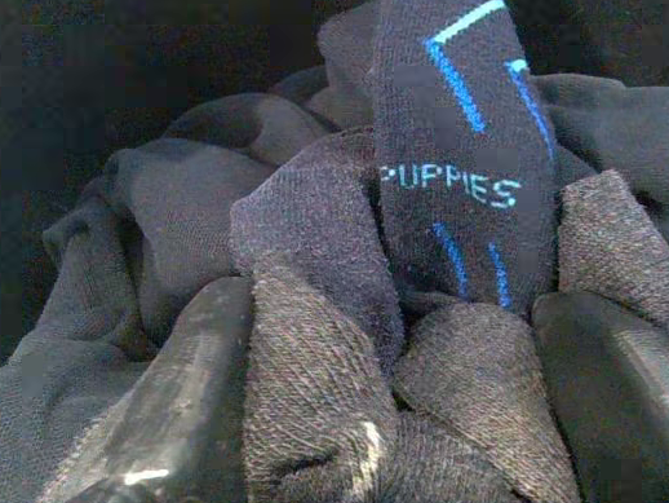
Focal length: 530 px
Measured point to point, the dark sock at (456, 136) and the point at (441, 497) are 62mm apart.
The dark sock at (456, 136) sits 98mm from the camera.
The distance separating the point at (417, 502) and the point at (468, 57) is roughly 74mm.
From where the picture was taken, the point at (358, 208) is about 101mm away.
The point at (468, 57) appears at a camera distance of 94mm.
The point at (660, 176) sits 101mm from the camera.
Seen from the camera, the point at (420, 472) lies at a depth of 72mm.
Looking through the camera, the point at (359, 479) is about 67mm away.
